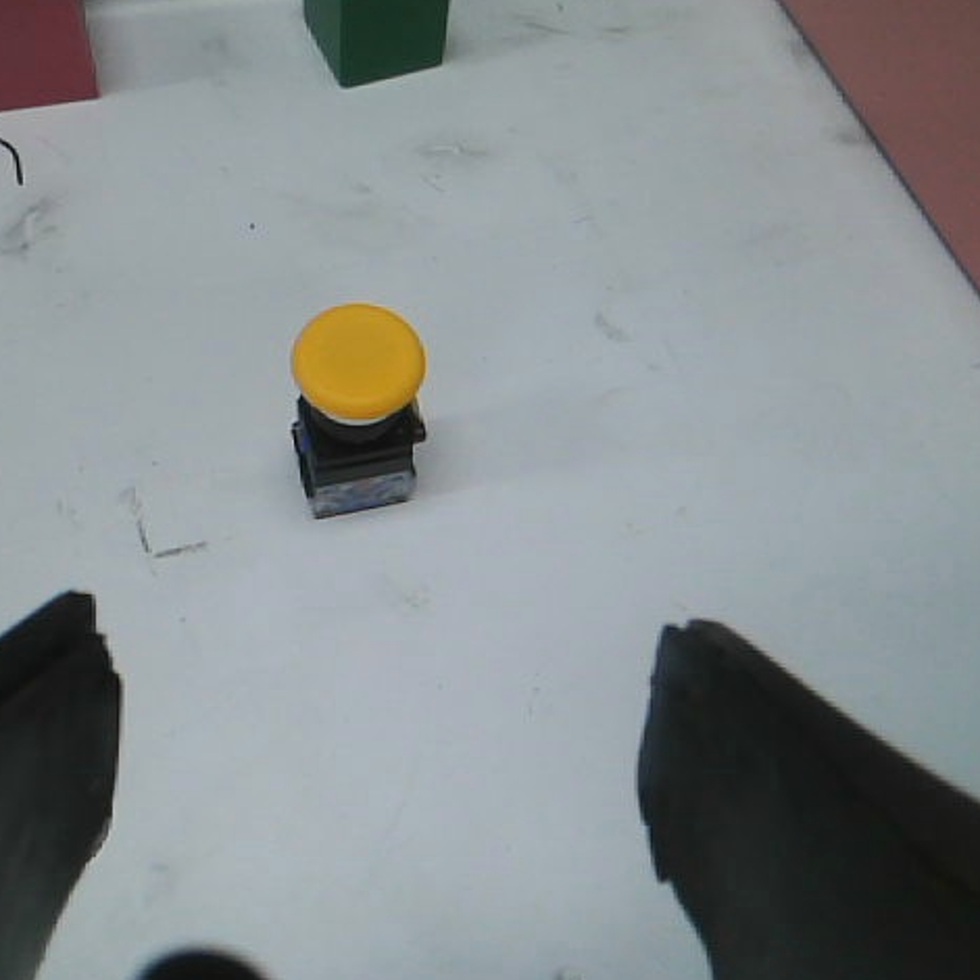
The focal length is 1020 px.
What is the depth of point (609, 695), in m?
0.321
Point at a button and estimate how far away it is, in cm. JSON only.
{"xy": [359, 409], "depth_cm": 28.3}
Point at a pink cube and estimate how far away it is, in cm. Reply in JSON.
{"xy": [1, 42], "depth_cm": 39.6}
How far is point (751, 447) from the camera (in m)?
0.368
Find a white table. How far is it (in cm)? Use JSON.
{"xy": [614, 530], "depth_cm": 34.9}
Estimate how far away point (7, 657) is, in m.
0.097
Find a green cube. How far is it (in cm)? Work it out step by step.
Pixel: (376, 30)
Opposite edges: (313, 38), (445, 38)
Span in pixels = 445 - 313 = 132 px
Physical span: about 5.7 cm
Depth = focal length * physical span / span in pixels = 1020 * 5.7 / 132 = 44.0 cm
